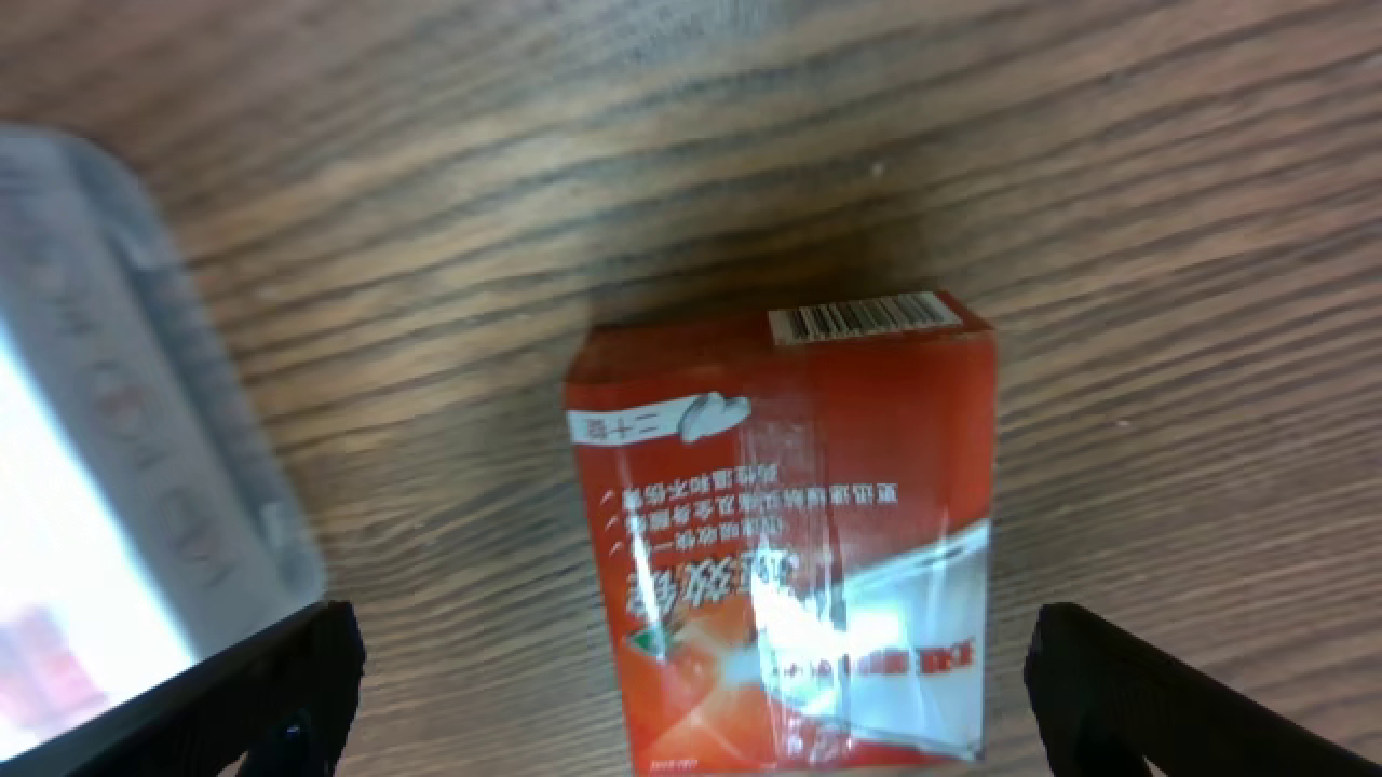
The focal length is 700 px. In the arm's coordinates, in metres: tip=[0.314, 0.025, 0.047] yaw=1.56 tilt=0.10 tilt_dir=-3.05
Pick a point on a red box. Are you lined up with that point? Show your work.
Red box: at (784, 428)
Going straight down, the gripper lands at: (686, 537)
Offset right in the picture ~ 0.016 m
Offset up in the picture ~ 0.019 m
Picture right, in the arm's axes = (cos(yaw), sin(yaw)) = (cos(1.56), sin(1.56)) = (0.011, 1.000)
Picture up, in the arm's axes = (-sin(yaw), cos(yaw)) = (-1.000, 0.011)
Move = offset right * picture right + offset up * picture up = 0.016 * (0.011, 1.000) + 0.019 * (-1.000, 0.011) = (-0.019, 0.016) m
New position = tip + move = (0.314, 0.025) + (-0.019, 0.016) = (0.295, 0.041) m
Length of the move = sqrt((-0.019)**2 + 0.016**2) = 0.025 m
Lined up (within 0.02 m)? 0.025 >= 0.02, so no
